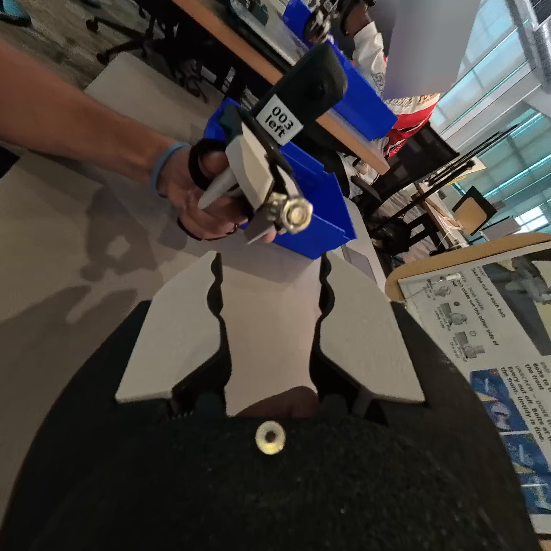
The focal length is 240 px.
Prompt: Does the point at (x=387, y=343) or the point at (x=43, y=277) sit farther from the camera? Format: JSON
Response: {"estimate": "point at (x=43, y=277)"}

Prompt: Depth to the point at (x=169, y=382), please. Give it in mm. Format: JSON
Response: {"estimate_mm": 63}

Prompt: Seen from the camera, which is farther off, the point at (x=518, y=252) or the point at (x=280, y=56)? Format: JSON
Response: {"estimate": "point at (x=280, y=56)"}

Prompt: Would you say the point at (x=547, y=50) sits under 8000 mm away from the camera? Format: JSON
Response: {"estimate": true}

